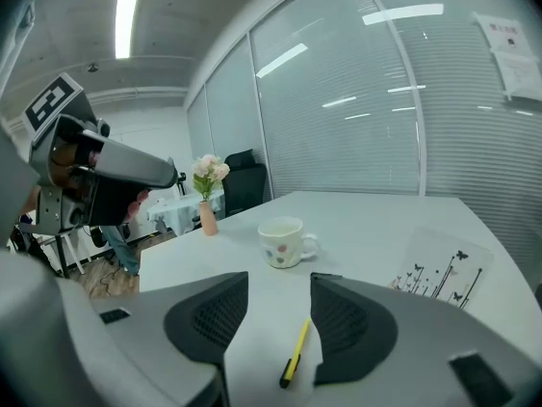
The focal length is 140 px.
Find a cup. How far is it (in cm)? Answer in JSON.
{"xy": [283, 241], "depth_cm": 27.9}
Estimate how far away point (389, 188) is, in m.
0.675
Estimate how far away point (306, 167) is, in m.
1.014
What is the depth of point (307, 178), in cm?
103.7
